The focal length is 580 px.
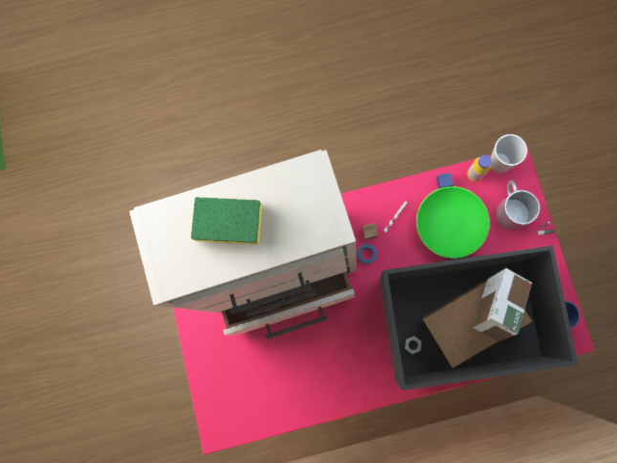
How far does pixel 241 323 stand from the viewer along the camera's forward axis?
1.366m

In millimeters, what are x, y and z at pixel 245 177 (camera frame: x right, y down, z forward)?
(-111, -94, 1033)

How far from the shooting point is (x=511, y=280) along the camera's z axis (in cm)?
122.8

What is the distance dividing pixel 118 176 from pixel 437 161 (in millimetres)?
1257

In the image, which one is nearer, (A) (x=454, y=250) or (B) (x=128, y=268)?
(A) (x=454, y=250)

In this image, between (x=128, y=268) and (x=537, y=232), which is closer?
(x=537, y=232)

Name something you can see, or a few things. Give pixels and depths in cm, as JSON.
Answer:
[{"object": "bottle", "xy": [479, 168], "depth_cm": 141.3}, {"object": "bowl", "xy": [452, 222], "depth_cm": 149.4}, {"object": "cup", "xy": [508, 152], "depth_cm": 149.1}, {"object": "mug", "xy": [517, 208], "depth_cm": 148.5}]

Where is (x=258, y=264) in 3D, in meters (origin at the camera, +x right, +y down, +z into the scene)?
(-0.085, 0.057, 1.005)

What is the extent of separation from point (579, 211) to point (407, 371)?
115.1 cm

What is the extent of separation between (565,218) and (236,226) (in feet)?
5.274

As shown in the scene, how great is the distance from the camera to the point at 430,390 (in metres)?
1.432

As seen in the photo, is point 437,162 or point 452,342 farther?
point 437,162

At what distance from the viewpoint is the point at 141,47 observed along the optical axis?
95.52 inches

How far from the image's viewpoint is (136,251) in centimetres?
228.2

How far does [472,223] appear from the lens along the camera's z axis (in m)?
1.485

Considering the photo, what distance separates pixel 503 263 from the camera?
57.08 inches

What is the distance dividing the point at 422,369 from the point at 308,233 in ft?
2.039

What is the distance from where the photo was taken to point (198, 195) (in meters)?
1.035
